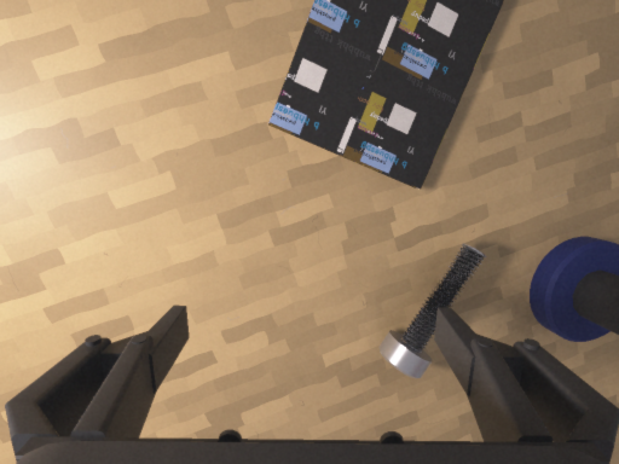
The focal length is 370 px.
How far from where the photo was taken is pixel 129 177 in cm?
24.6

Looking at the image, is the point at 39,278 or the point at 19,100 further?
the point at 39,278

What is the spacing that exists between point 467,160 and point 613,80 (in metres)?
0.135

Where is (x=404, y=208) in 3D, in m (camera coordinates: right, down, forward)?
(0.073, -0.018, 0.284)

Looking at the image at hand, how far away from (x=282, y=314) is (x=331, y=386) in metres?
0.078

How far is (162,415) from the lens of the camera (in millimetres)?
285

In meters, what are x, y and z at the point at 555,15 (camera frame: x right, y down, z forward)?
(0.181, -0.160, 0.273)

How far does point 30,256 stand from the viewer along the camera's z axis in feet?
0.805

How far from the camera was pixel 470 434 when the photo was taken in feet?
1.123

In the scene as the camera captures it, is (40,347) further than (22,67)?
Yes

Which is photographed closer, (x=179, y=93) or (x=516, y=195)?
(x=179, y=93)

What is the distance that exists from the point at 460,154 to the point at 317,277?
0.144 meters

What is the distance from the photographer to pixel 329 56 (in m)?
0.241

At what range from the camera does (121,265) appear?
257mm

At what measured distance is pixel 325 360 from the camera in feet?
0.984

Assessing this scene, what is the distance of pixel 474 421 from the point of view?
340mm

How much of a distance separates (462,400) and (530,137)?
0.232 meters
